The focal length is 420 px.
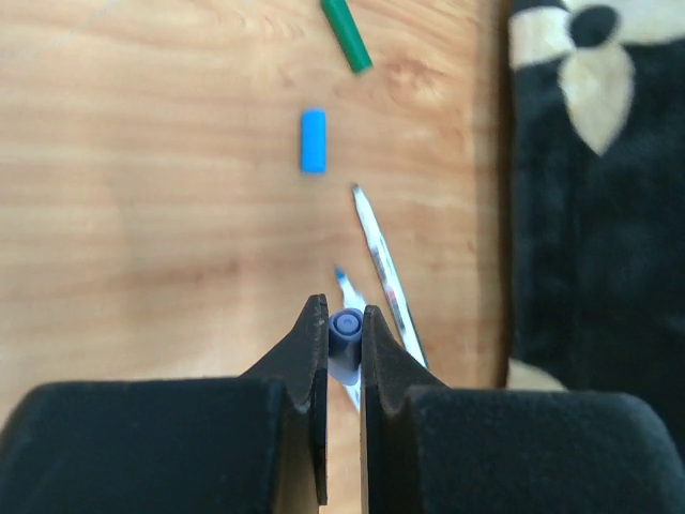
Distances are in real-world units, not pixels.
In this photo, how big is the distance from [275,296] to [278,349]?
0.114m

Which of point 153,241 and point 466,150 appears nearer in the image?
point 153,241

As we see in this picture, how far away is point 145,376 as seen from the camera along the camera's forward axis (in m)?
0.175

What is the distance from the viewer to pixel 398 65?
0.254 metres

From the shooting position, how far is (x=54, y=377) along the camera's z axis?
0.514 feet

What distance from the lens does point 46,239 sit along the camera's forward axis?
0.504ft

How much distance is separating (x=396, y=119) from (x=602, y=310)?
0.173 meters

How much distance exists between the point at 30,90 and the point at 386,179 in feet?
0.564

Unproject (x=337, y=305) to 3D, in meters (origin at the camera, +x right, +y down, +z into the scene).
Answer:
(-0.006, 0.025, 0.233)

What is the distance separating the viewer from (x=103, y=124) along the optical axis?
0.534 feet

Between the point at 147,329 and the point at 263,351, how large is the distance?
0.056m

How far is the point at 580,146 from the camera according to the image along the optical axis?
0.847 ft

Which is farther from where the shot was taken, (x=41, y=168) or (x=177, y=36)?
(x=177, y=36)

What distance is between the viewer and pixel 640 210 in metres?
0.239

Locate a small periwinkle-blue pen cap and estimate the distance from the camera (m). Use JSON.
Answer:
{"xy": [347, 327], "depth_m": 0.118}

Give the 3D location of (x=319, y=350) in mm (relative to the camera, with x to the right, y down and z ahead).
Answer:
(-7, 21, 97)

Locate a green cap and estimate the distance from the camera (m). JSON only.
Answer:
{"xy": [347, 35], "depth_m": 0.222}

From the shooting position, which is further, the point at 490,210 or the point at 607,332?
the point at 490,210

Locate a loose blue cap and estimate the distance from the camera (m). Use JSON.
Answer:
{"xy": [313, 140], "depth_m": 0.211}

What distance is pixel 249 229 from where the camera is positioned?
0.660ft
